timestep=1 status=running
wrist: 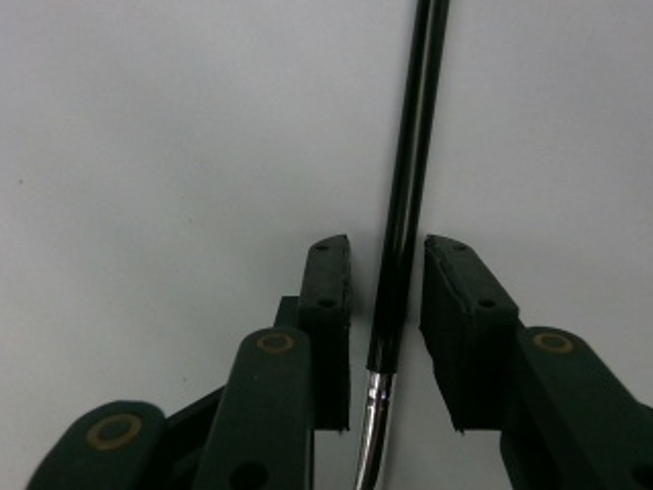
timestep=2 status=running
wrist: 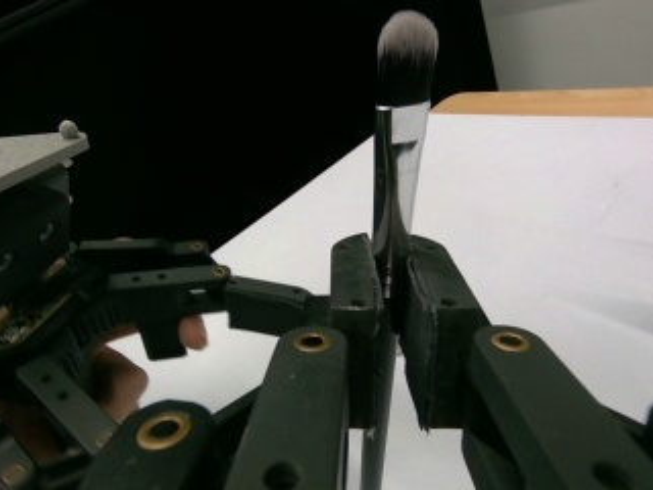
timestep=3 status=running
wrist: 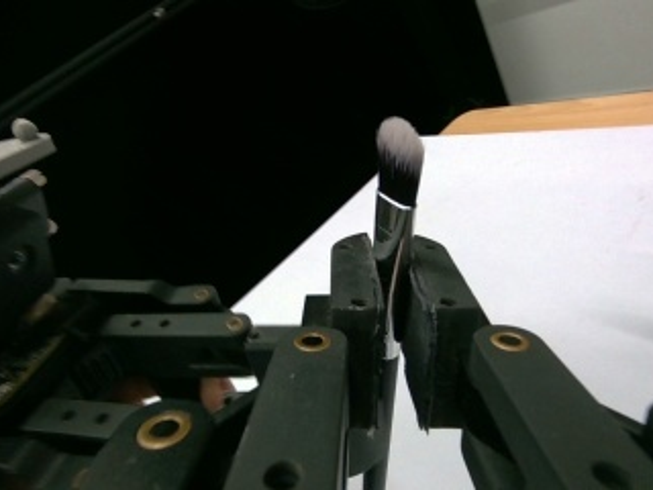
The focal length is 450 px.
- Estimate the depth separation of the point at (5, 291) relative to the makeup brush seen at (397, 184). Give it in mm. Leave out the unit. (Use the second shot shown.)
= 73
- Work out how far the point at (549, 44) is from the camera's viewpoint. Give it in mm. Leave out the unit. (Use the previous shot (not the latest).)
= 1466
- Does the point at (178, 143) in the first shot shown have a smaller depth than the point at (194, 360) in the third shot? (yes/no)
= yes
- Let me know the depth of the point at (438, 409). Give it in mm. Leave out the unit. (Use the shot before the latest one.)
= 81
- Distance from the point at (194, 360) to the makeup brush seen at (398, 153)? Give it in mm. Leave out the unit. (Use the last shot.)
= 96
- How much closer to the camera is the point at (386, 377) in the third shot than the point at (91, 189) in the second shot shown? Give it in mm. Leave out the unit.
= 1002
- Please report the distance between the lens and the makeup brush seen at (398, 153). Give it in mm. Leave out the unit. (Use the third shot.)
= 85
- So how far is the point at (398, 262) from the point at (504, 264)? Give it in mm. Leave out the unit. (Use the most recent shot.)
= 290
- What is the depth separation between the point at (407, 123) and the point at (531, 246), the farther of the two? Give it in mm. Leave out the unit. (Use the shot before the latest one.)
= 235
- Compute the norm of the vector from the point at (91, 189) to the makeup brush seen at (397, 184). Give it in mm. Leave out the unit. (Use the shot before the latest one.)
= 1174
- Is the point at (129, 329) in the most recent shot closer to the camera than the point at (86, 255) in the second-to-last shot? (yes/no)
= yes
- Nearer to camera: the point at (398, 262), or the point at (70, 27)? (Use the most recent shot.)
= point at (398, 262)
